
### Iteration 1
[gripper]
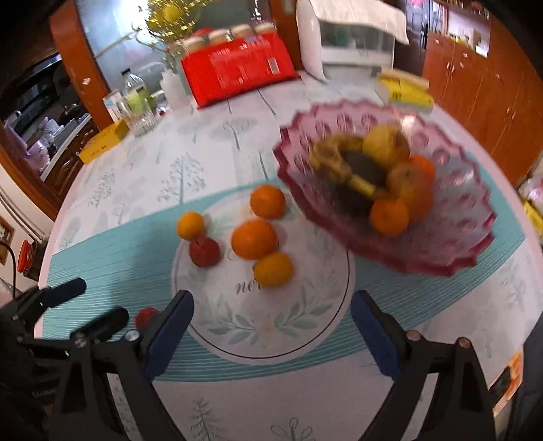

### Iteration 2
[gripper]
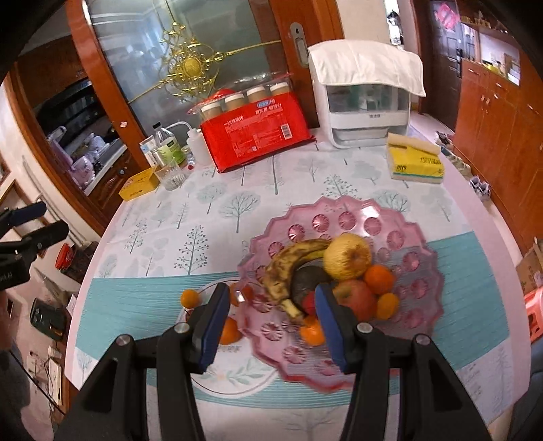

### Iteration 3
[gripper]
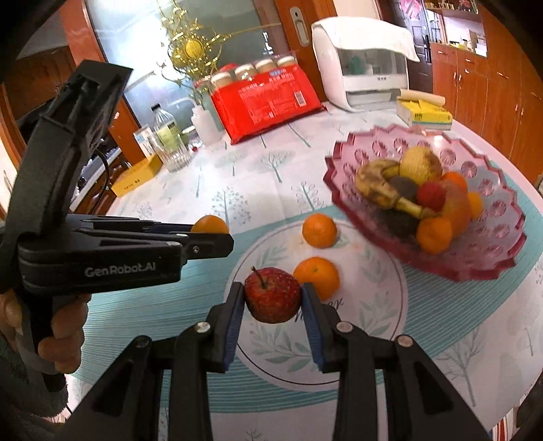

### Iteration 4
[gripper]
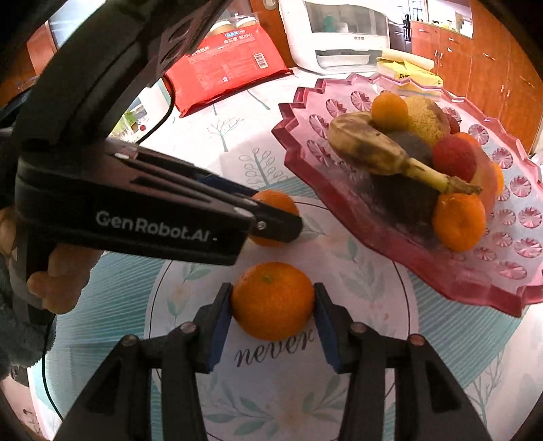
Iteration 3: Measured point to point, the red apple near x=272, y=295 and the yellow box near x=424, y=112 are 54 centimeters apart.
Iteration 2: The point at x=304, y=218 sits 33 centimeters from the camera.
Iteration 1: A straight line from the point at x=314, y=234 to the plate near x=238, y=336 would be 14 centimeters long.
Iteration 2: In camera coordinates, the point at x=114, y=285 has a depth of 42 centimeters.
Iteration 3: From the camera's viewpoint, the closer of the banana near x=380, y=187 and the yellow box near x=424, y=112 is the banana.
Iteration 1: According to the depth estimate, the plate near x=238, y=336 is 18 centimeters from the camera.
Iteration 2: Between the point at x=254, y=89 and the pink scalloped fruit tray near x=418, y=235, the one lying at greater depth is the point at x=254, y=89.
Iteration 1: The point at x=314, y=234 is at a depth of 23 centimeters.
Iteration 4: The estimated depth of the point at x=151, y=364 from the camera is 6 centimeters.
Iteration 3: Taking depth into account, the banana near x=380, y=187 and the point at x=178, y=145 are 54 centimeters apart.
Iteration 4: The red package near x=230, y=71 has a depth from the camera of 35 centimeters.
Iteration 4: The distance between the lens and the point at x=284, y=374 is 11 centimeters.
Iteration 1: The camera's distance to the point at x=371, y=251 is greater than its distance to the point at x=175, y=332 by 5 centimeters.
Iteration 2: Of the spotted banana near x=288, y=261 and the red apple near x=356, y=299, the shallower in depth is the red apple.
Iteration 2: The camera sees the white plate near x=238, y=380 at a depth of 25 centimeters.
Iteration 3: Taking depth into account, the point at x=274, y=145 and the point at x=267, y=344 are 41 centimeters apart.
